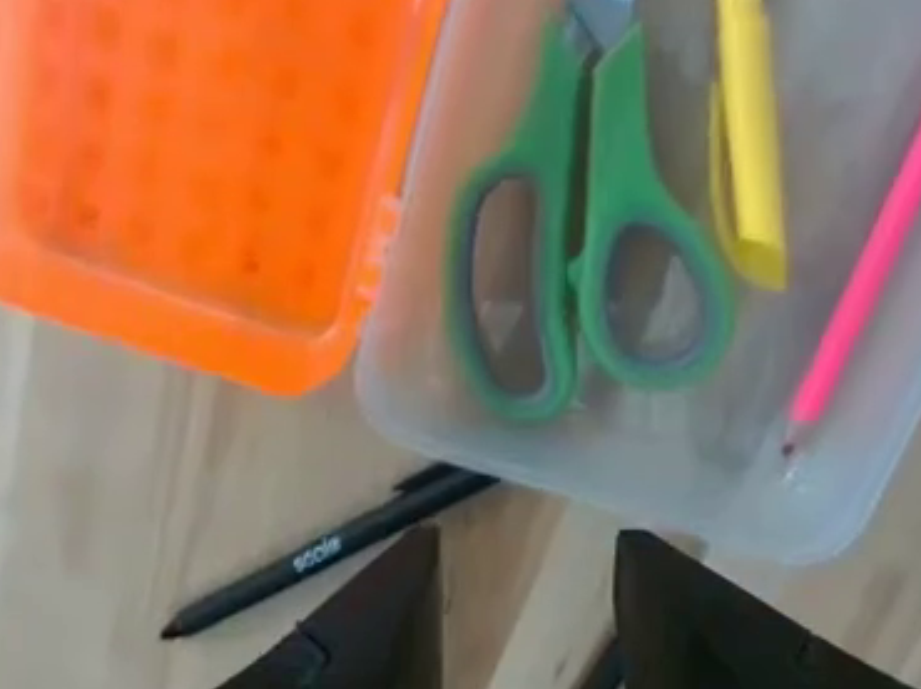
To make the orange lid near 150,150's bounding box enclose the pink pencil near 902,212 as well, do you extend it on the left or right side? right
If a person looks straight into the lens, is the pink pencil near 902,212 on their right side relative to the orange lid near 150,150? no
